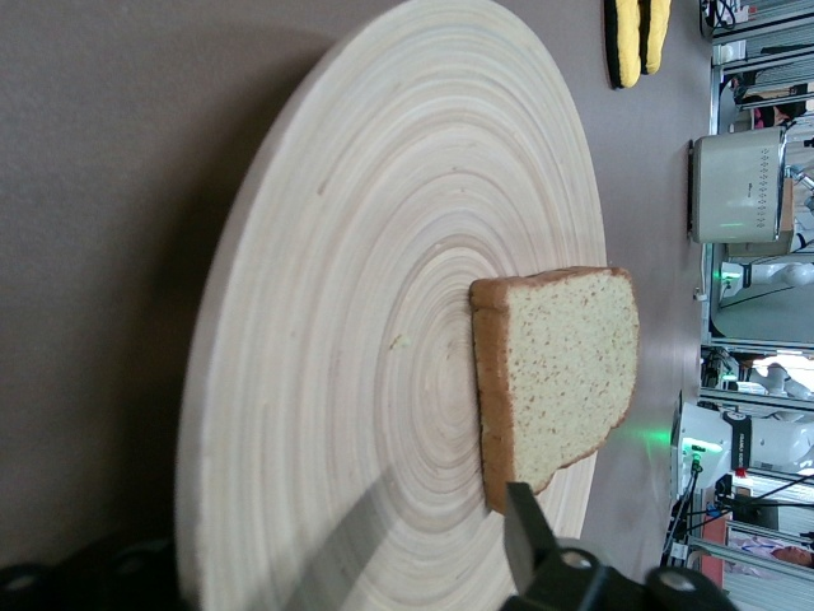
Tell me the sideways offset of the bread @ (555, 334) relative to the end effector. (in centimetres) Roughly is fine. Tell me briefly. -> For the bread: 8 cm right.
How far are the tips of the gripper jaws from the brown crust @ (487, 293)? (in centimetres) Roughly is fine. Tell me briefly. -> roughly 9 cm
Forward distance along the gripper's axis, fingertips to the bread? (in centimetres) Roughly is fine. Tell me briefly. -> Around 8 cm forward.
